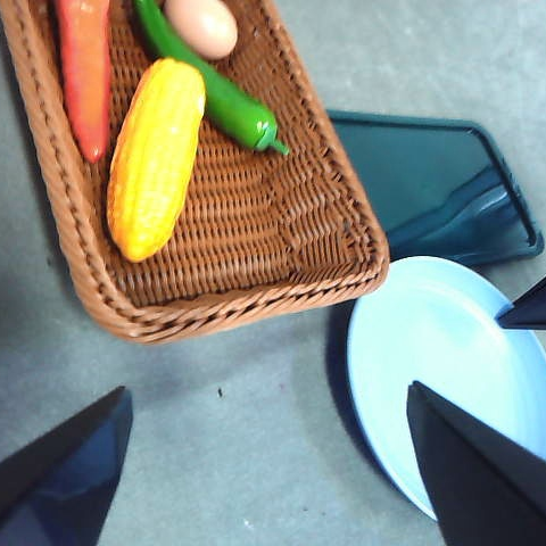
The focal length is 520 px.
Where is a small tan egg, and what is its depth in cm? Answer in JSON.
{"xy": [200, 26], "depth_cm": 38.6}
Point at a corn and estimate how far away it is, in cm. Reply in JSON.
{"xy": [157, 156], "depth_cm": 30.1}
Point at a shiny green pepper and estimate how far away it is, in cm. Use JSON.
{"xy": [216, 92], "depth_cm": 36.9}
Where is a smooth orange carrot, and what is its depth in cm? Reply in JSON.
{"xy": [84, 69], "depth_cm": 31.6}
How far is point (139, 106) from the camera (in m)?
0.315
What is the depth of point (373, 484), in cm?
33.4
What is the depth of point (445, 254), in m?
0.458
